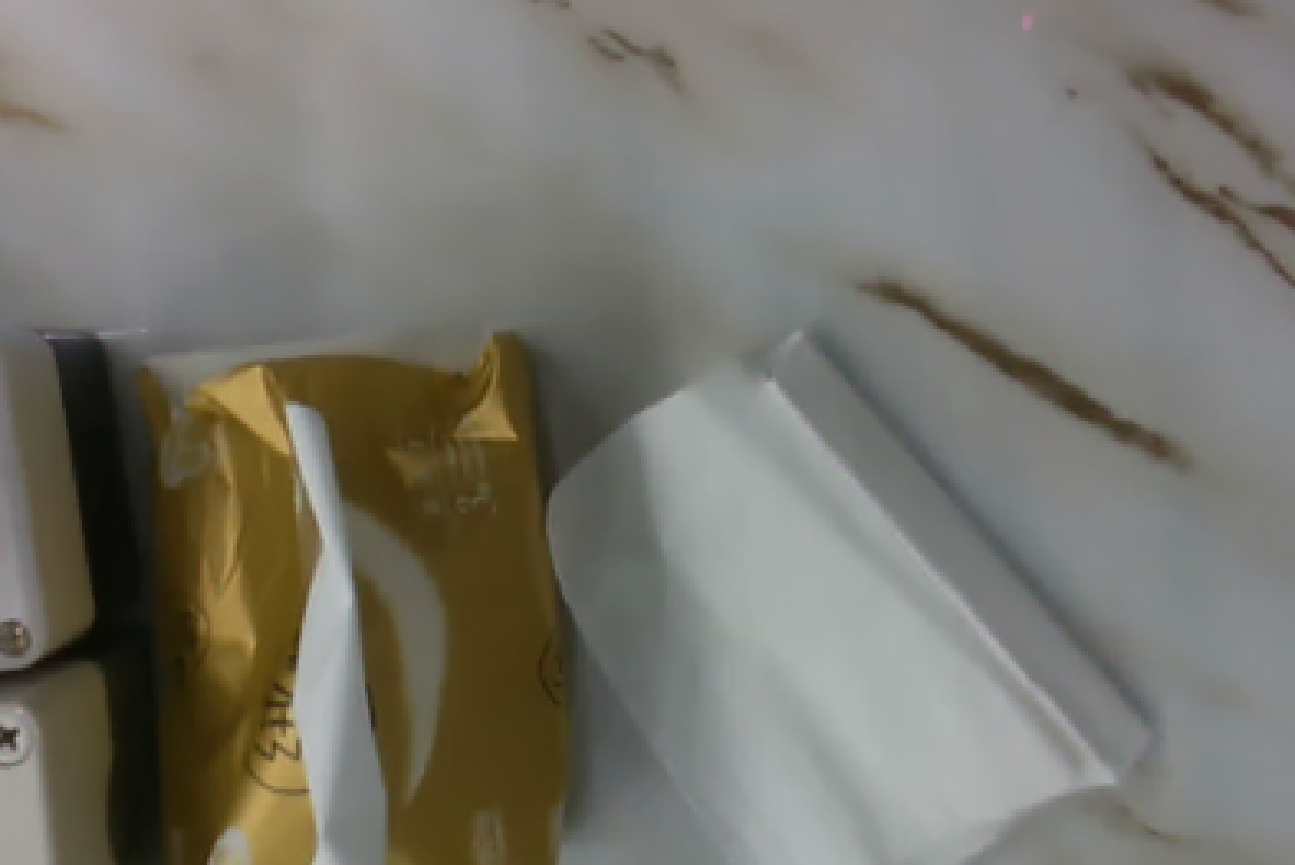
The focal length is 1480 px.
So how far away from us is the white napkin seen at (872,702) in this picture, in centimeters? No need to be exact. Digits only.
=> 36
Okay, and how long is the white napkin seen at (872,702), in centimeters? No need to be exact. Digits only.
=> 13
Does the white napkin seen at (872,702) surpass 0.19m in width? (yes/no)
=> No
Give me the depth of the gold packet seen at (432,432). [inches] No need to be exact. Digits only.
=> 13
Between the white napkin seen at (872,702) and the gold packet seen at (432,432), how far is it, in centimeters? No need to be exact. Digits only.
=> 13
